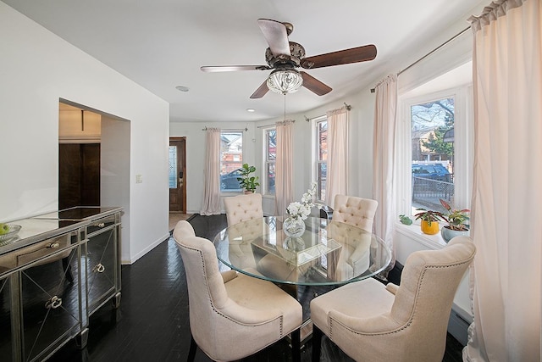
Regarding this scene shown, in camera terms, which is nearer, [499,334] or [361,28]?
[499,334]

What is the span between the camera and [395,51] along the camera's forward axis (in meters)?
2.16

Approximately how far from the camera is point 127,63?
7.82 ft

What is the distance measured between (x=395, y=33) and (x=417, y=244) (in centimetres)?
204

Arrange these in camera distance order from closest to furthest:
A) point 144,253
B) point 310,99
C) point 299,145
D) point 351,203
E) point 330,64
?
point 330,64 → point 351,203 → point 144,253 → point 310,99 → point 299,145

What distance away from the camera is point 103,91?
2422 millimetres

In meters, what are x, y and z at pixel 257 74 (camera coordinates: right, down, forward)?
(-0.18, -1.34, 2.69)

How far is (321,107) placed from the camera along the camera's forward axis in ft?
13.9

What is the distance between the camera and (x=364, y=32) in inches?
73.1

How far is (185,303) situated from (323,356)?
1.35 meters

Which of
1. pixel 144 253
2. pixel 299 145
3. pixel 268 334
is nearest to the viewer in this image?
pixel 268 334

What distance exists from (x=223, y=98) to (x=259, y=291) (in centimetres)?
322

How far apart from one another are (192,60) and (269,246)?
2113 mm

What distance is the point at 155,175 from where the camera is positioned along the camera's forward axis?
3.48 metres

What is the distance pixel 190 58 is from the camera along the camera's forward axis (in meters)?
2.28

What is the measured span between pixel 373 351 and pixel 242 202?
199 cm

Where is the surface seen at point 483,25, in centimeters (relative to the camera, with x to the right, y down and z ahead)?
(134, -98, 135)

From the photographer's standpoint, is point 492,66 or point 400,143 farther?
point 400,143

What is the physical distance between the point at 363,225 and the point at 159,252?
116 inches

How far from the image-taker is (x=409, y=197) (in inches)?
102

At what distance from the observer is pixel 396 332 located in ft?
3.15

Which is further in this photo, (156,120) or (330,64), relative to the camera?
(156,120)

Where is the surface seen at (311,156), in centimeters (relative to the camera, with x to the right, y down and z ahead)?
(86, -52, 455)
